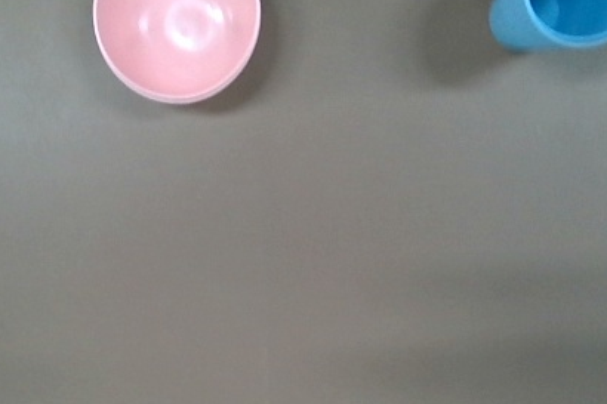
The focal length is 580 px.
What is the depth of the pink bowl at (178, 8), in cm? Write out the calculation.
True span ≈ 13.5 cm
Edge pixels: (94, 11), (259, 11)
Apparent span = 259 - 94 = 165 px
Depth = focal length · true span / apparent span = 580 · 13.5 / 165 = 47.5 cm
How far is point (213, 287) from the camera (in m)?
0.554
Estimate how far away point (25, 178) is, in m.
0.549
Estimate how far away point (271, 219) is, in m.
0.534
